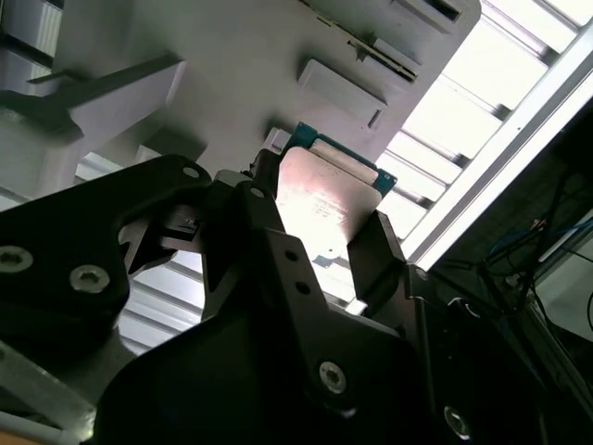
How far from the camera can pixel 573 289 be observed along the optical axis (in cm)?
118.3

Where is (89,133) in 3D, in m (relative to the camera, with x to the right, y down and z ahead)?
(-0.084, -0.035, 0.149)

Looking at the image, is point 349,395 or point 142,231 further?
point 142,231

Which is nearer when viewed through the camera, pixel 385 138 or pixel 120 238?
pixel 120 238

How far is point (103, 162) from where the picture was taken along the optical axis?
277 mm

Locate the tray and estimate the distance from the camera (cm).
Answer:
(232, 56), 22.8 cm

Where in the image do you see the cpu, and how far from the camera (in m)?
(325, 198), 0.148 m

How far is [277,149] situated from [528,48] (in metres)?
0.167

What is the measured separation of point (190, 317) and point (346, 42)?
278 millimetres

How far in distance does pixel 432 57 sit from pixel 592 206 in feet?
4.099

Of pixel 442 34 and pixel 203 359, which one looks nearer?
pixel 203 359

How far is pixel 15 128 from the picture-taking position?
0.112 m

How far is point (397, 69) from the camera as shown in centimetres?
20.5

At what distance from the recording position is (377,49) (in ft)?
0.656

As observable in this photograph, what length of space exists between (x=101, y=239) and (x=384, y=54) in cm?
18.2

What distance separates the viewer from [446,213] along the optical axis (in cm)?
28.4

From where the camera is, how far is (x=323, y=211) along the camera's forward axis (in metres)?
0.151

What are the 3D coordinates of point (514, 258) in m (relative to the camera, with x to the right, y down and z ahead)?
(0.722, 0.127, 1.199)

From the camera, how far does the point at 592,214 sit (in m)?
0.920
